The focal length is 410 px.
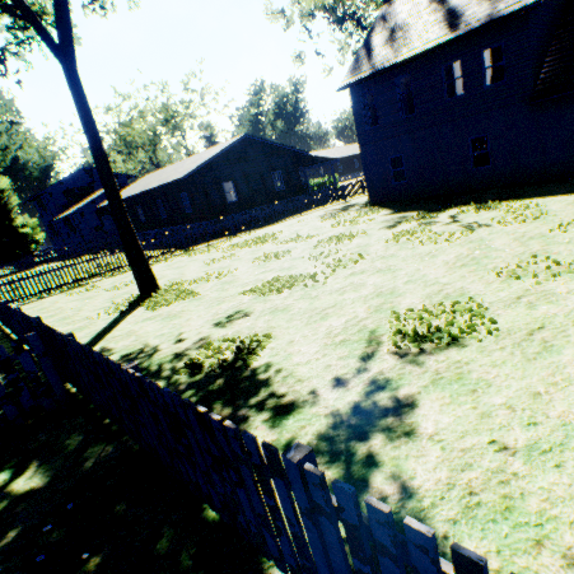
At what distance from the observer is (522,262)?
7.83m

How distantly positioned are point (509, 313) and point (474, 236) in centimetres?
590

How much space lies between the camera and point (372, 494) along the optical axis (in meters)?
3.25

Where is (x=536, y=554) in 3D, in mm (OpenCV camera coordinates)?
(1611, 1729, 2373)

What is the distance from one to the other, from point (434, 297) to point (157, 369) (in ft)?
17.1

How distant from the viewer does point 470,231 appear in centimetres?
1155

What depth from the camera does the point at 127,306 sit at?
13.6 metres

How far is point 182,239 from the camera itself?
2549cm

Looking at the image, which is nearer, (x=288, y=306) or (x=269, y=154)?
(x=288, y=306)

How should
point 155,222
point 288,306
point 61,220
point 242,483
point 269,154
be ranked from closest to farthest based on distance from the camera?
1. point 242,483
2. point 288,306
3. point 269,154
4. point 155,222
5. point 61,220

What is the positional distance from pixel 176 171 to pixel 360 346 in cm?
3373

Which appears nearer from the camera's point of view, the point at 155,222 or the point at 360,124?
the point at 360,124

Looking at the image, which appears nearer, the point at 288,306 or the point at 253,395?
the point at 253,395

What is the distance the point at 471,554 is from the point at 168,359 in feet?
23.4

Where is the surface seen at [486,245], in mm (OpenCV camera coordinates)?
(5019, -1037, 9880)

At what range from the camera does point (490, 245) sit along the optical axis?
9788mm

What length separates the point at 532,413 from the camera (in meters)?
3.64

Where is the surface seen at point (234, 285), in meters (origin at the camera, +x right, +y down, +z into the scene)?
(-1.55, 0.00, 12.66)

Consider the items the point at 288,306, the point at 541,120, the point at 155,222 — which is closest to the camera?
the point at 288,306

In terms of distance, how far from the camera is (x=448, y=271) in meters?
8.58

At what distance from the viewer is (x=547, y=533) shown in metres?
2.48

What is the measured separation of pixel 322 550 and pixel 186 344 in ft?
21.9

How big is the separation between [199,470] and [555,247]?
27.8 ft
